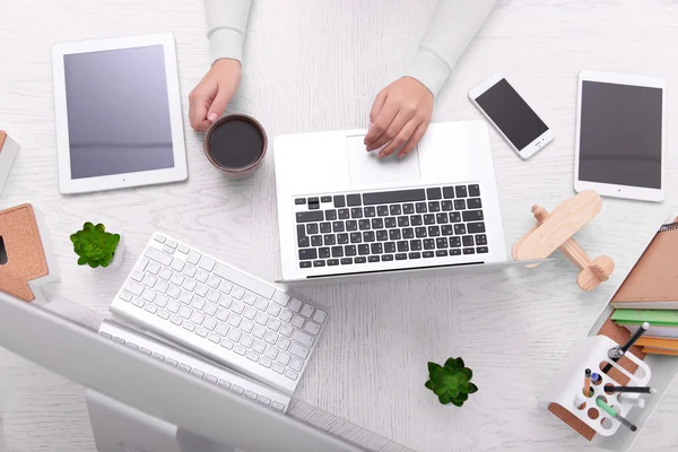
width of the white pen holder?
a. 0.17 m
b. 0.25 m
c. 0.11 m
c
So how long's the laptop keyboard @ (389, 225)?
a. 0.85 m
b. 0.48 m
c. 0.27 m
c
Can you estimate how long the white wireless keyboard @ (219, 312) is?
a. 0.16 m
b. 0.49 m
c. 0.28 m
c
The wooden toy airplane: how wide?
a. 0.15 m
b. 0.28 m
a
